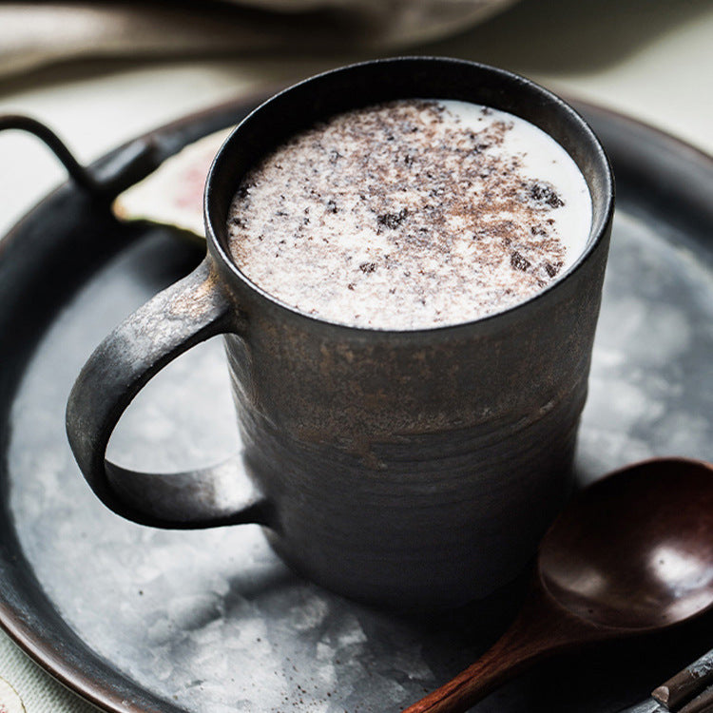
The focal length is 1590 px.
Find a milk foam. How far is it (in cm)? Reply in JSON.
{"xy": [411, 217], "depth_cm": 35.0}
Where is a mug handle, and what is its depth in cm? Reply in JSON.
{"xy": [120, 388], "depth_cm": 32.4}
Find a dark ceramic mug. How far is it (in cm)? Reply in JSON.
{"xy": [371, 400], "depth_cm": 32.4}
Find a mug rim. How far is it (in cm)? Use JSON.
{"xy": [440, 329], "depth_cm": 31.0}
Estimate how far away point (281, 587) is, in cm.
38.1
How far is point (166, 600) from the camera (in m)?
0.379
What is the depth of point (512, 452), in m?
0.343
